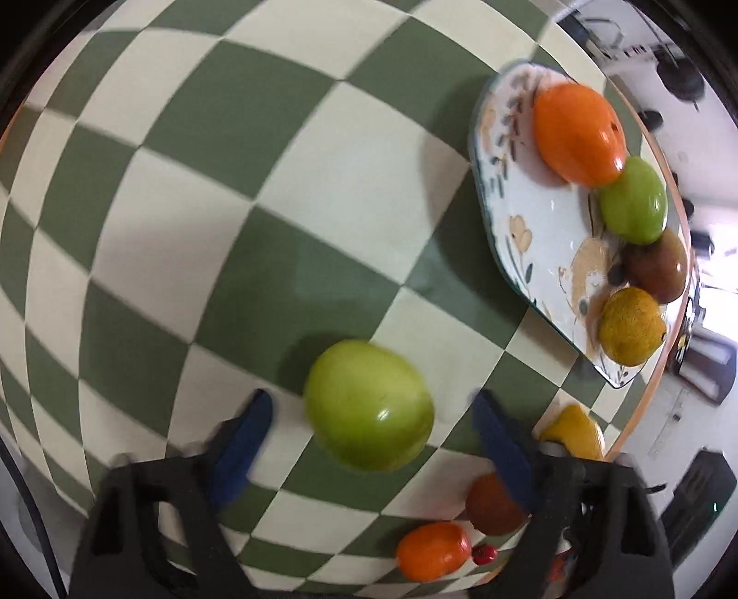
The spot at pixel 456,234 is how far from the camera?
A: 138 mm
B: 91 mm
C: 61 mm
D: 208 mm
A: 138 mm
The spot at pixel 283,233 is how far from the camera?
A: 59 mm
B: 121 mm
B: 121 mm
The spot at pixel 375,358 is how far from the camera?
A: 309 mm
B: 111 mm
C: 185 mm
B: 111 mm
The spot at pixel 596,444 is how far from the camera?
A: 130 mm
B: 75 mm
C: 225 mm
A: 130 mm
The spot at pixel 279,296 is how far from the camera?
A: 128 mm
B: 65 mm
A: 128 mm
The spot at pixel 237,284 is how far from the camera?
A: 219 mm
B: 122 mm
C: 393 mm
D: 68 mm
B: 122 mm
